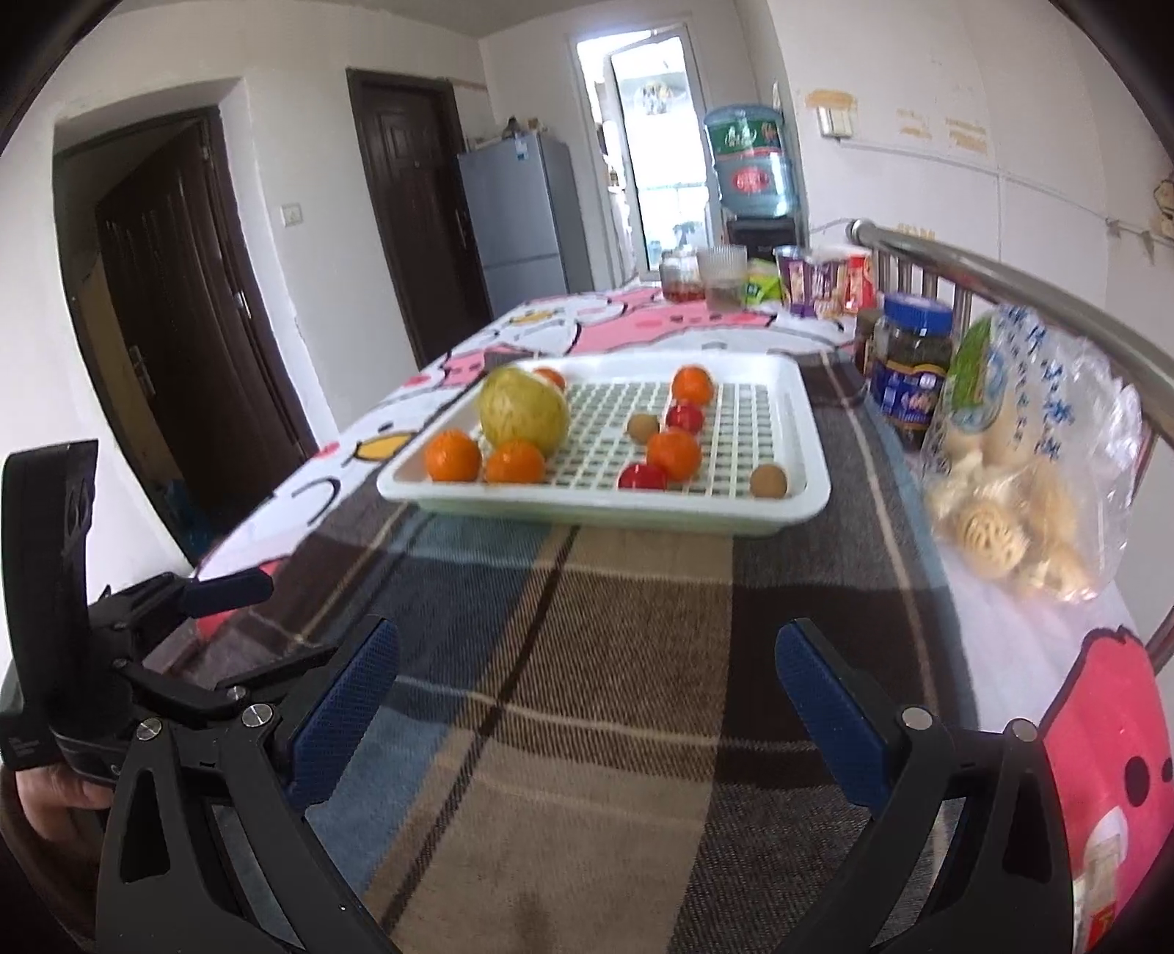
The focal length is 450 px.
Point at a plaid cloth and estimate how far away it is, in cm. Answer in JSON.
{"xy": [588, 763], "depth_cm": 16.5}
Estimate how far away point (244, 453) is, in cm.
166.6
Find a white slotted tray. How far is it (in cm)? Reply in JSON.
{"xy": [760, 419], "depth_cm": 35.5}
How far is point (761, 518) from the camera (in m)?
0.22
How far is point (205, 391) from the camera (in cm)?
146.6
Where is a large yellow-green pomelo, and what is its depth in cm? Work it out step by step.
Pixel: (519, 405)
Edges: (478, 401), (568, 420)
Size in the image = sqrt((568 - 478)^2 + (420 - 401)^2) = 92 px
Actual size: about 7.0 cm
Depth = focal length * actual size / size in the image = 450 * 7.0 / 92 = 34.2 cm
